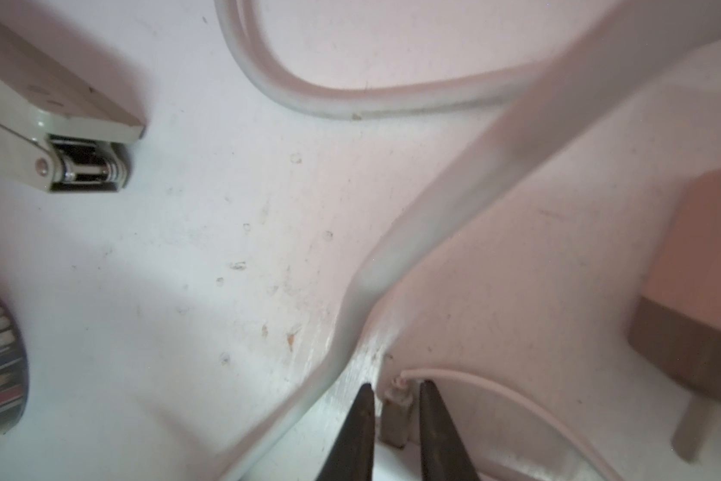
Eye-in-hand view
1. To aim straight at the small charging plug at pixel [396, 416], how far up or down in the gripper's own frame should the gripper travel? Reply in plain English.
In the wrist view, the vertical jog that puts the tool tip in line with the small charging plug at pixel [396, 416] is 0.8 cm down.
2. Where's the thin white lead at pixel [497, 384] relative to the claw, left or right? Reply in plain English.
Relative to the end effector, the thin white lead at pixel [497, 384] falls on the right.
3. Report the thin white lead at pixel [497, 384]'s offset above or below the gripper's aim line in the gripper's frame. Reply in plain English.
For the arm to point straight at the thin white lead at pixel [497, 384], its up/down shift in the gripper's own frame is 0.8 cm up.
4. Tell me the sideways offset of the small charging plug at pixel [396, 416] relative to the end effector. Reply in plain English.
Measured sideways from the fingers, the position of the small charging plug at pixel [396, 416] is 0.2 cm to the left.
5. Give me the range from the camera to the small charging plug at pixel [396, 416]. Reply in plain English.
The z-distance from the camera to the small charging plug at pixel [396, 416] is 9.8 cm.
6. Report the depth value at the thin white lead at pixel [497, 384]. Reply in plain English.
The camera depth at the thin white lead at pixel [497, 384] is 9.1 cm.
